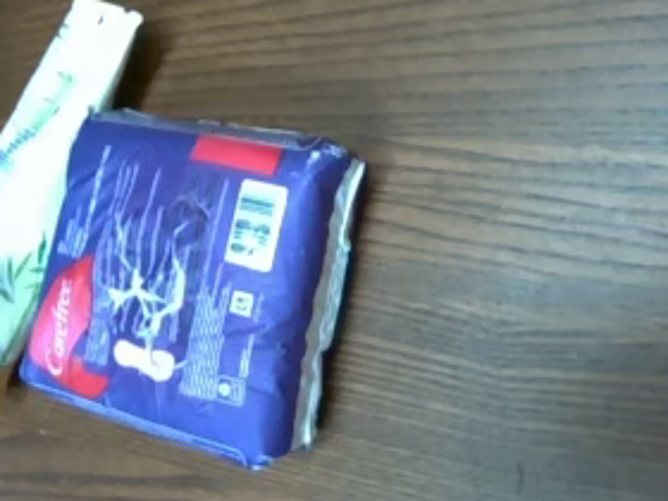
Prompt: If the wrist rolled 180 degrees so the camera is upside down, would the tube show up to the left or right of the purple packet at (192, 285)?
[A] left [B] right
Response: B

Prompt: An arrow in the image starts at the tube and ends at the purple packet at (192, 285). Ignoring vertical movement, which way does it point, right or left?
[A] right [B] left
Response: A

